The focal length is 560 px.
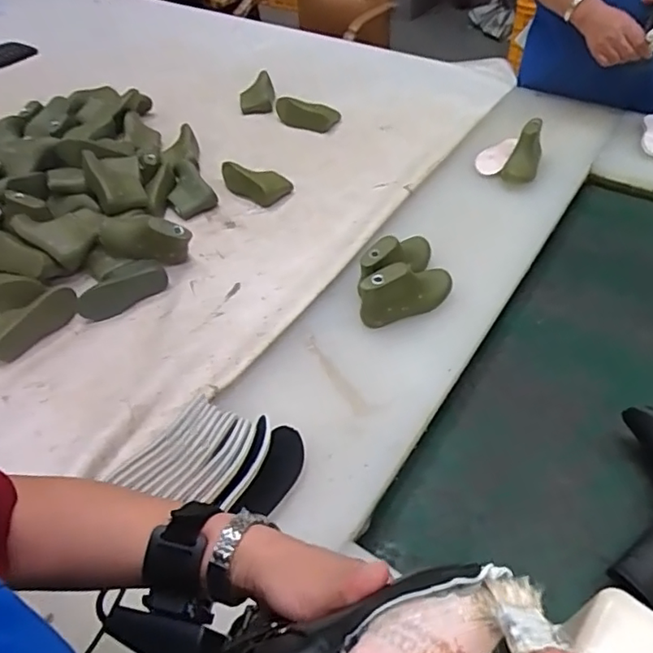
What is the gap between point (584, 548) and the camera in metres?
0.59

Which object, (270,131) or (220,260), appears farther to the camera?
(270,131)

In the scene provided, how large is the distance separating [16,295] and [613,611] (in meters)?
0.82

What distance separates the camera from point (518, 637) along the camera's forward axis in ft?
0.81

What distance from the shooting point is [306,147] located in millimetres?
1123

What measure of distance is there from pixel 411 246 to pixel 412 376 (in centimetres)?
22.7

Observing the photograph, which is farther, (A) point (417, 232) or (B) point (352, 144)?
(B) point (352, 144)

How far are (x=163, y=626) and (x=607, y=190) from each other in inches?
40.19

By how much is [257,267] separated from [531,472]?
0.48m

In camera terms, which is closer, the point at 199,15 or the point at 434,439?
the point at 434,439

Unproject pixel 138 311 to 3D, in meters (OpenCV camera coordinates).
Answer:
(-0.271, -0.023, 0.816)

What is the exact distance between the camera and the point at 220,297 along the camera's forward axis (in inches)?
32.44

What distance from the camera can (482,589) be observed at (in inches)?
11.02

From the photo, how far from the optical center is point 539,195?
0.99 m

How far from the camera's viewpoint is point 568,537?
60.2 centimetres

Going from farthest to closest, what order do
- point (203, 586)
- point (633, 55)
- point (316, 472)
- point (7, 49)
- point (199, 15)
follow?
point (199, 15) > point (7, 49) > point (633, 55) > point (316, 472) > point (203, 586)

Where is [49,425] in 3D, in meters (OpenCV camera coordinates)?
(-0.339, 0.120, 0.701)

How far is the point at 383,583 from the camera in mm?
276

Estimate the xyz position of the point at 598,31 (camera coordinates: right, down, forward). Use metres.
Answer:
(0.517, -0.562, 1.025)

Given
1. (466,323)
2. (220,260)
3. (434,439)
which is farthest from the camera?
(220,260)

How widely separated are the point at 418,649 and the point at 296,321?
54.9 cm

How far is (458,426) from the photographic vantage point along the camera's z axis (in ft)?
2.35

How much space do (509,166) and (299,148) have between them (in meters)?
0.41
